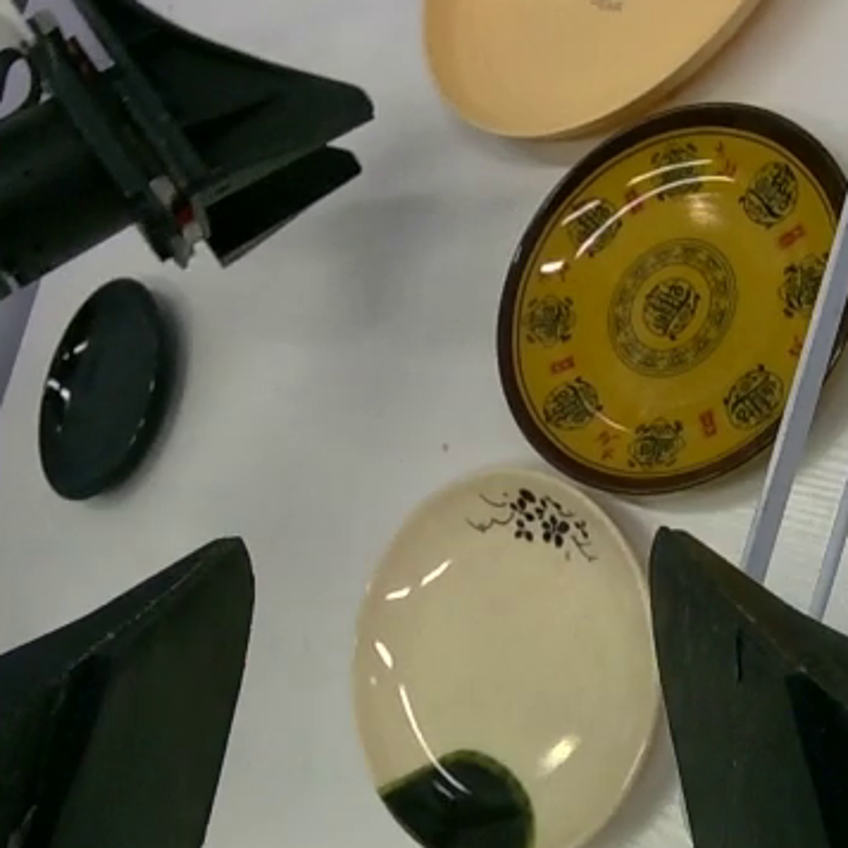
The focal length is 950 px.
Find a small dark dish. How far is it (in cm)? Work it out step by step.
Pixel: (106, 389)
Edges: (72, 498), (143, 286)
Span in pixels = √((143 − 72)² + (498 − 286)²) = 224 px
True span ≈ 14.7 cm
Depth = focal length × true span / span in pixels = 950 × 14.7 / 224 = 62.3 cm
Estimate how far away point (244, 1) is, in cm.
63.9
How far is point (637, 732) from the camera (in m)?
0.328
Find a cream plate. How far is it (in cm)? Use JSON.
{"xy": [515, 675], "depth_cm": 36.9}
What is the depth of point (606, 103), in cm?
40.3
